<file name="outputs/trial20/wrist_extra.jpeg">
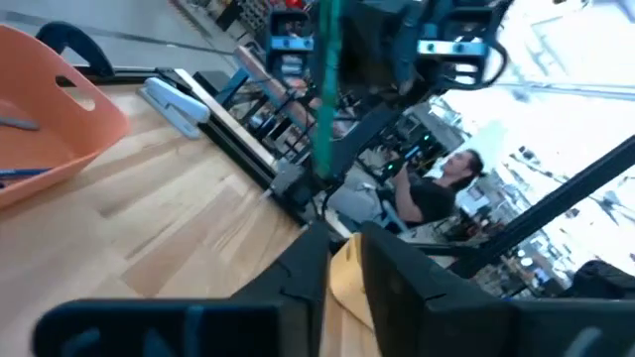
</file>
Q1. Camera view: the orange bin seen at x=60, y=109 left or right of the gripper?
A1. Left

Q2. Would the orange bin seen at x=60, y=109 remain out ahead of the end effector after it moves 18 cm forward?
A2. Yes

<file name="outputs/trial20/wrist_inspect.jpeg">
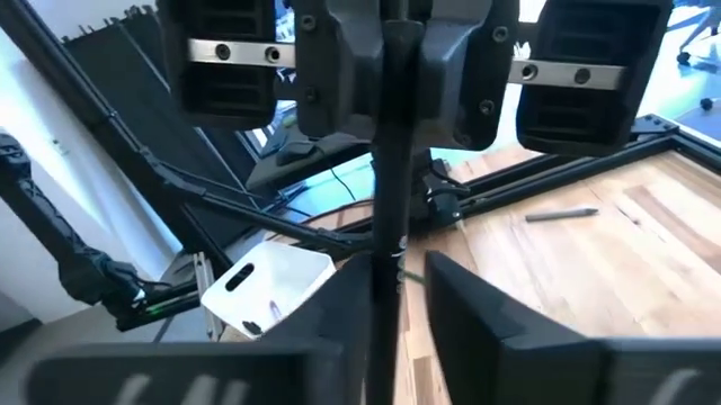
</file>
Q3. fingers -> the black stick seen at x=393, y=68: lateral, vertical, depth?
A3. 0.4 cm left, 5.5 cm up, 0.3 cm forward

